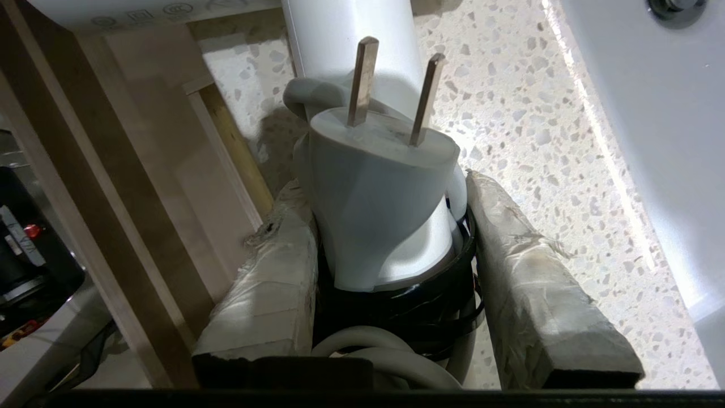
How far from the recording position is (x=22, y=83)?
52.3cm

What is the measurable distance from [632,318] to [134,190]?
68.6cm

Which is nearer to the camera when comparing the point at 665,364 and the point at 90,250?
the point at 665,364

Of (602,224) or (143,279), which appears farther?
(143,279)

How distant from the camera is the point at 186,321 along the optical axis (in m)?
0.611

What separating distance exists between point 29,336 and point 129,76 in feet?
1.881

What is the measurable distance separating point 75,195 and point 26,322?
46.6 cm

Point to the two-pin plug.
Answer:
(376, 192)

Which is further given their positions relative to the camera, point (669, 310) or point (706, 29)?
point (706, 29)

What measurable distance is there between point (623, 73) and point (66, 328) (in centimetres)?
100.7

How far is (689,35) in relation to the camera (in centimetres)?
33.1

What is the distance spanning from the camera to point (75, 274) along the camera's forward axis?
0.746m

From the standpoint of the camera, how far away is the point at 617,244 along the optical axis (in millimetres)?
161

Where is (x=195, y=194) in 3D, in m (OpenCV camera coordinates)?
(-0.294, -0.016, 0.633)

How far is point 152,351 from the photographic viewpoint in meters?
0.532

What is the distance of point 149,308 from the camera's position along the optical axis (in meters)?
0.558

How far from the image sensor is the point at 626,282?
0.161 metres

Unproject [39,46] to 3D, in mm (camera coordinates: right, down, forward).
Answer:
(-510, -245, 573)
